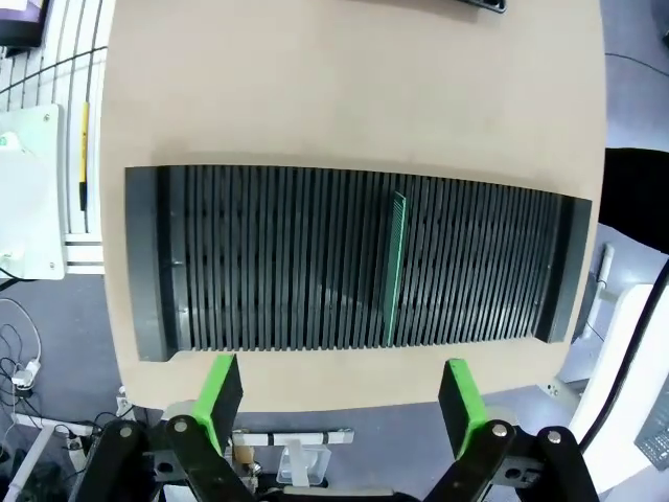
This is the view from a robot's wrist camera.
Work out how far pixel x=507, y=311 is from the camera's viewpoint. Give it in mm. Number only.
400
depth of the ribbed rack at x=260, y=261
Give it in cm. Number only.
33.5
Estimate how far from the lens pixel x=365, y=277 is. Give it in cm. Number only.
35.9
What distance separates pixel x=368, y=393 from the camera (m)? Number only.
0.419
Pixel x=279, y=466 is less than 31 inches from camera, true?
Nope
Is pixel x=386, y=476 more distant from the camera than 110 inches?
Nope
